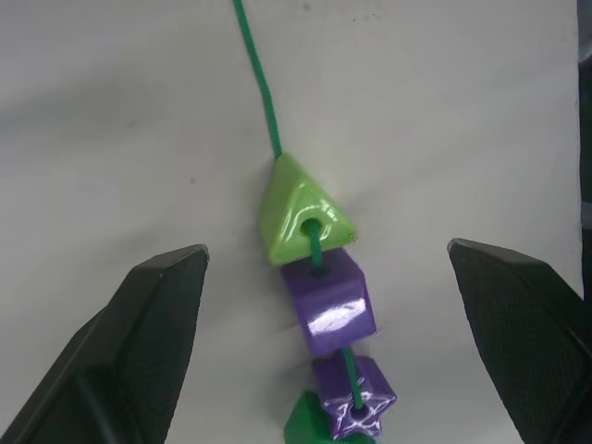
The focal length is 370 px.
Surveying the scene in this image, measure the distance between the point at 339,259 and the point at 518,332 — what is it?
80mm

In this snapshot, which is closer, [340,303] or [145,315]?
[145,315]

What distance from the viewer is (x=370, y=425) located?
0.521 ft

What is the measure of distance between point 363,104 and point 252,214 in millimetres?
62

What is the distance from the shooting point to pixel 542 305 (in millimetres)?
64

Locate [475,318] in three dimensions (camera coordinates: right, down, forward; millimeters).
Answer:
(45, 24, 90)

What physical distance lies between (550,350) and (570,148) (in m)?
0.150

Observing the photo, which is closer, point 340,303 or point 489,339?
point 489,339

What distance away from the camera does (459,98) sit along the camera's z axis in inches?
5.97

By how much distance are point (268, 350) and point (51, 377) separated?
0.120 meters

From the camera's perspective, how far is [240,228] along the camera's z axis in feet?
0.487

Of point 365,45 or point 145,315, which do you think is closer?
point 145,315

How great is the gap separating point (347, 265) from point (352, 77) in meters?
0.073

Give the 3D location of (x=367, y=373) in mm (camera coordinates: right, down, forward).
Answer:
(32, 68, 163)

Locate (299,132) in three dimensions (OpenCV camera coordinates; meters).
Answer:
(0.001, -0.035, 0.142)

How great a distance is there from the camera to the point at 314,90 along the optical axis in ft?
0.456

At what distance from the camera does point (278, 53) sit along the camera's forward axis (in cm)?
13.2

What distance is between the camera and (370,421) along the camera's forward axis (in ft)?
0.519

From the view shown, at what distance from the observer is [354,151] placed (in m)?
0.149

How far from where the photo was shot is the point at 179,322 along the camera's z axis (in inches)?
3.12

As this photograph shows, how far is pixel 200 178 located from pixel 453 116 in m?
0.108
